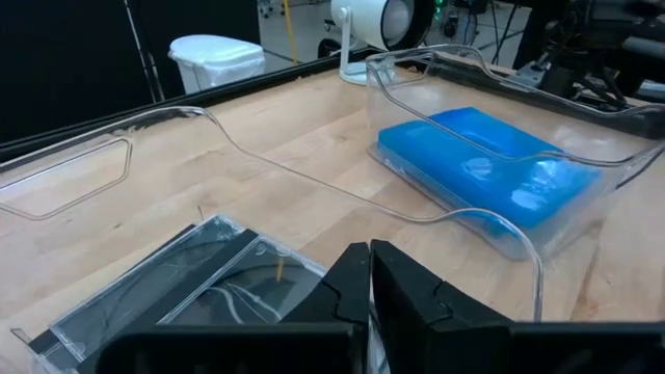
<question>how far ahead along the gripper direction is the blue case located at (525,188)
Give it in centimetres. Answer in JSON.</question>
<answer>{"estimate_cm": 18.2}</answer>
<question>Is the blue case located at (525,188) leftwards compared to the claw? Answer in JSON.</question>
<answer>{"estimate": false}</answer>
